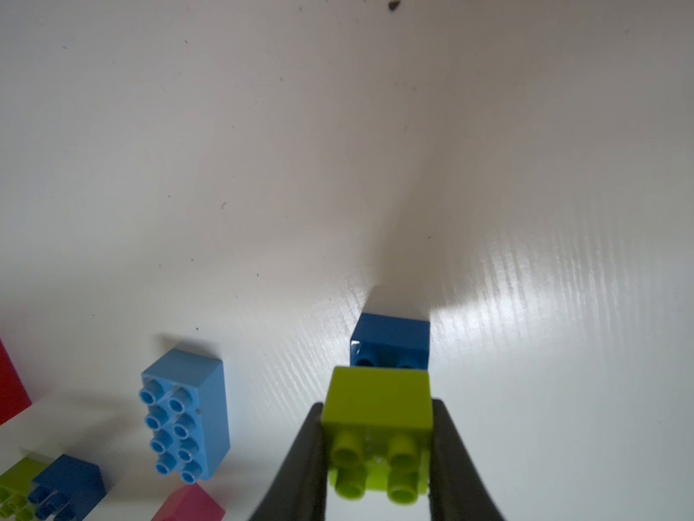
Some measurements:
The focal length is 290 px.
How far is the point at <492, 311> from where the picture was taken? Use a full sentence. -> The distance from the camera to the point at <492, 311> is 0.123 m.
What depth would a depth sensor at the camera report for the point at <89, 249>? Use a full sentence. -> The z-distance from the camera to the point at <89, 249> is 0.163 m.
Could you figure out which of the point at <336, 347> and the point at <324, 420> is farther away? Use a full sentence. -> Between the point at <336, 347> and the point at <324, 420>, the one lying at greater depth is the point at <336, 347>.
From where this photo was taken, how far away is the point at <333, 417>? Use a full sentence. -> The distance between the camera and the point at <333, 417> comes out to 0.079 m.
